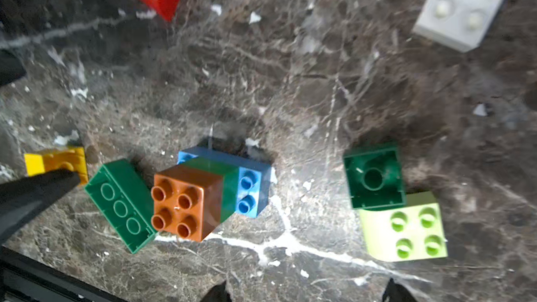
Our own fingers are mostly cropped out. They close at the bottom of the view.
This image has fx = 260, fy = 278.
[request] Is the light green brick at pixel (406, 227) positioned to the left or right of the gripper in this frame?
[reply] Pretty sure it's right.
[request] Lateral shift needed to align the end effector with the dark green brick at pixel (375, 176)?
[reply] Probably 0.040 m to the right.
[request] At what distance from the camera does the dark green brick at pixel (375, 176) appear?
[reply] Close to 0.155 m.
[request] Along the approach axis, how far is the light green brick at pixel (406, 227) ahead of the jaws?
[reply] Looks like 0.054 m.
